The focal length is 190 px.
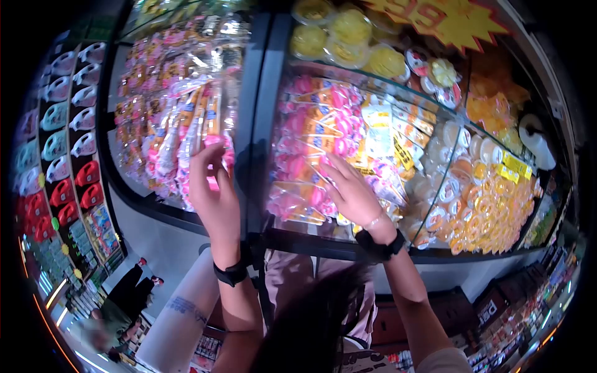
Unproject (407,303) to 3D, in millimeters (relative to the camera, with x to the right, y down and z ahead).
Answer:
(210, 220, 278)

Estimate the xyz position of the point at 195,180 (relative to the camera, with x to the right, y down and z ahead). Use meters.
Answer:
(-0.125, -0.011, 0.207)

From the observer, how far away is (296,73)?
393 mm

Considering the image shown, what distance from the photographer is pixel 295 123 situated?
0.41 meters

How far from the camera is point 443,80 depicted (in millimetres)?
236

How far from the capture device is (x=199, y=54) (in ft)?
1.02

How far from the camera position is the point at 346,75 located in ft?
1.22

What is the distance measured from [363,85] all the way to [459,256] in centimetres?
61.5

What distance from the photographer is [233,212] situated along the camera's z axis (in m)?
0.23

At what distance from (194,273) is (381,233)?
1.205ft

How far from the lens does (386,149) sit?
406 millimetres

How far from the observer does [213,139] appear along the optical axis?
0.35m

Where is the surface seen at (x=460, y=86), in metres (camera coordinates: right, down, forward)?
(0.347, -0.222, 0.252)

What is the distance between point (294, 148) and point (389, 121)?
23.5 cm

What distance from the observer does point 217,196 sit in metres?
0.22

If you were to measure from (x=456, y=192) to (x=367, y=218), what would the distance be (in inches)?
11.05
